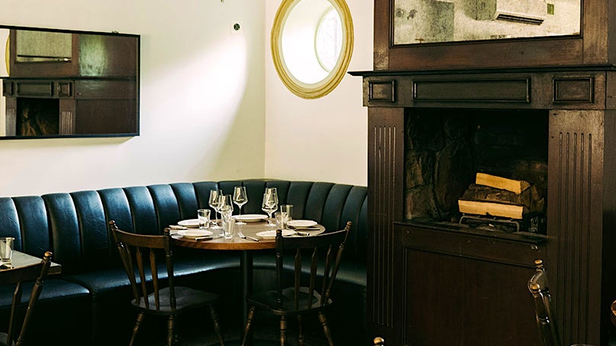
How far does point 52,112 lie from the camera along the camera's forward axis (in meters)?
5.27

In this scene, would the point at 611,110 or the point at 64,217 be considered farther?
the point at 64,217

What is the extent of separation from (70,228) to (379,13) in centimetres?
227

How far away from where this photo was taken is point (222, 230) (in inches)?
182

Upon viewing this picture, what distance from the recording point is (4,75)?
506cm

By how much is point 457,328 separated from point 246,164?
263 centimetres

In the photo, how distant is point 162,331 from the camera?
502 cm

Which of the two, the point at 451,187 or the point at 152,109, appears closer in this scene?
the point at 451,187

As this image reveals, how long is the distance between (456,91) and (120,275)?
2.30 metres

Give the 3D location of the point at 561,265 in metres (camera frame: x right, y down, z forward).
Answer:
(1.19, 0.43, 3.79)

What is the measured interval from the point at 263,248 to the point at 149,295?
0.81 m

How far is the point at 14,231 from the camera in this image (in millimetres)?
4858

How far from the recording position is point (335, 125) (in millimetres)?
5874

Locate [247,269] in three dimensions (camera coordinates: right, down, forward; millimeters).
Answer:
(-326, 531, 4514)

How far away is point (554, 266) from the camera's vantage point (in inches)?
150

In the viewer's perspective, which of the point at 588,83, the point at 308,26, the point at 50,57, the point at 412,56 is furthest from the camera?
the point at 308,26

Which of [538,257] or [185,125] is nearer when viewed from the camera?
[538,257]

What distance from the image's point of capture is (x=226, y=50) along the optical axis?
6.17m

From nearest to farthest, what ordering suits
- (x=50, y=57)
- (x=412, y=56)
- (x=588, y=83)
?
(x=588, y=83) → (x=412, y=56) → (x=50, y=57)

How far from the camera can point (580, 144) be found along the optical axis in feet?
12.1

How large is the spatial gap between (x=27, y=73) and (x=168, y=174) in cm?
123

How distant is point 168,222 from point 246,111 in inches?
47.9

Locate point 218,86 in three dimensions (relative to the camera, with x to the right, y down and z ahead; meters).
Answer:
(-0.67, -0.65, 6.16)
